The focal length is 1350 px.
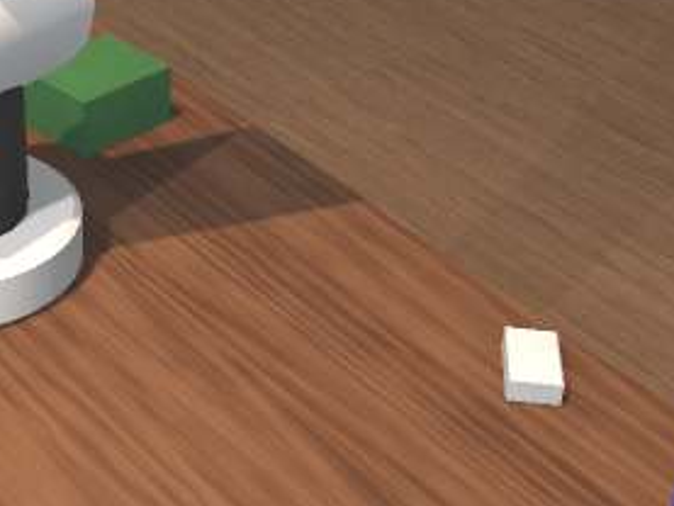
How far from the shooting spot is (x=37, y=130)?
827 mm

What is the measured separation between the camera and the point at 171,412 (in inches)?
25.00

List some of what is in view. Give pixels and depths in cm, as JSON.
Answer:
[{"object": "block", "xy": [531, 366], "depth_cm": 66.3}, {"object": "box", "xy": [100, 98], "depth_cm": 79.5}]

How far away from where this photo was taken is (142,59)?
0.834m

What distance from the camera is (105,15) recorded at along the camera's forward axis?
8.739 feet

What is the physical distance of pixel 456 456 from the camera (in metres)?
0.628

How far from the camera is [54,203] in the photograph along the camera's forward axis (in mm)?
706
